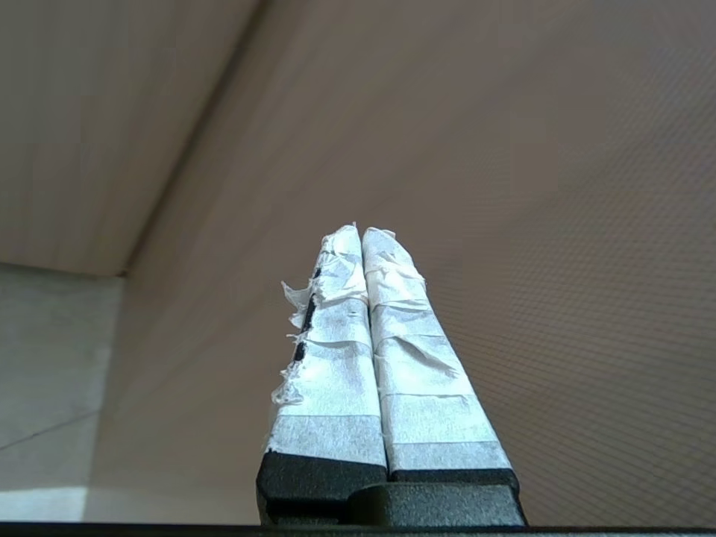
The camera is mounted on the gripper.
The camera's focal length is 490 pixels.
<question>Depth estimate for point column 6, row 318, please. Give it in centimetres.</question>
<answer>That's 71.1 centimetres.</answer>
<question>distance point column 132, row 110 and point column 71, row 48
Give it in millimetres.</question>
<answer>Straight line: 82 millimetres.</answer>
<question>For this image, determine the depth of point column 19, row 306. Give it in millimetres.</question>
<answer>It's 729 millimetres away.</answer>
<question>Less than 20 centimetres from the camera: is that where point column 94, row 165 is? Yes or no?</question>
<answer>No.</answer>
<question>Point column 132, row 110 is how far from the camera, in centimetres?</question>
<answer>About 48.1 centimetres.</answer>
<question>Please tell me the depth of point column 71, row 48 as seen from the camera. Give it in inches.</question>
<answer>Estimated at 16.1 inches.</answer>
